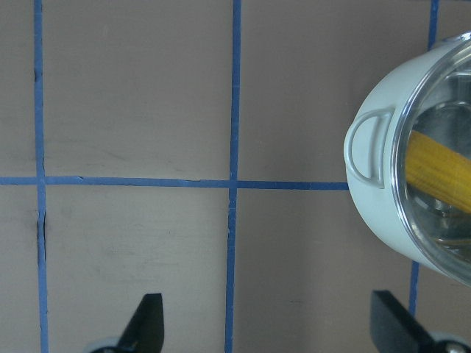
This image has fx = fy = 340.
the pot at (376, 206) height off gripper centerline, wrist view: Up by 11 mm
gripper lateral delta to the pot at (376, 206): Right by 124 mm
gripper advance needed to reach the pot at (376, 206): 176 mm
